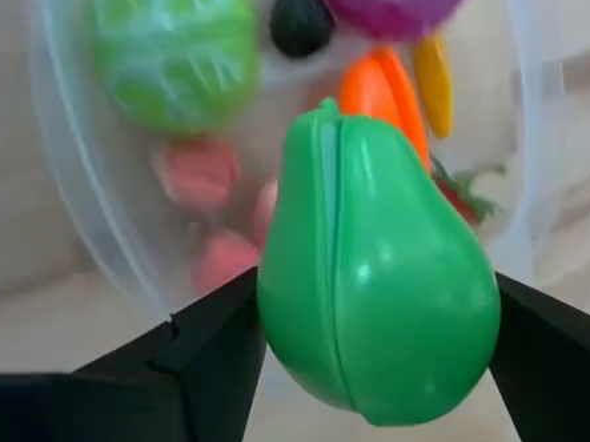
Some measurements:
If the image were flipped left-to-right, on which side of the green toy pear would the green cabbage be, left or right?
a) right
b) left
a
If the green cabbage slid into the green toy pear, which way would the green toy pear get knocked from the camera's view, left or right?
a) left
b) right
b
In a per-half count of items, which half's total, left or right, does the orange carrot add to?
a) right
b) left
a
Placing a thin print of this photo face down on a lightbox and looking down through the paper, which side would the orange carrot appear on: right or left?
a) right
b) left
b
